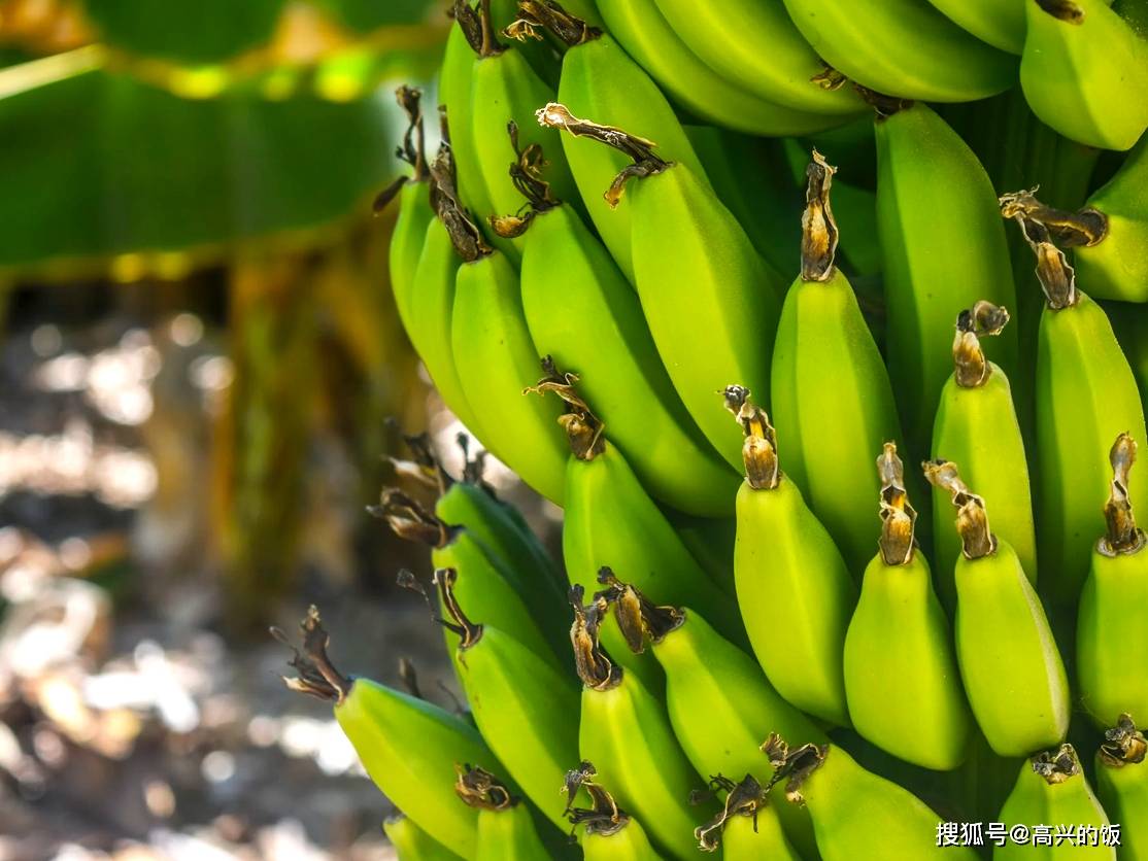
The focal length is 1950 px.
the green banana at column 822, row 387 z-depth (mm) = 552
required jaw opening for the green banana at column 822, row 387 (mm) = 33
